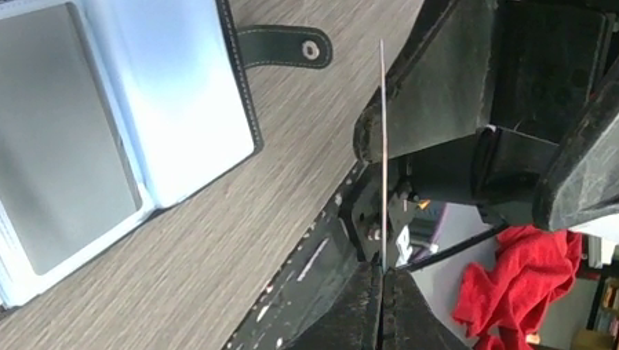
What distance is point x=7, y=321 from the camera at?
22.8 cm

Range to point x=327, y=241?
40.0 cm

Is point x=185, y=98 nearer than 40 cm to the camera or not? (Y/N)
Y

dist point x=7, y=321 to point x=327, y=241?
21.0 cm

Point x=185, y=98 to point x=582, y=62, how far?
16.6 cm

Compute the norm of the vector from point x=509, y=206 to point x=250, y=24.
20.4 cm

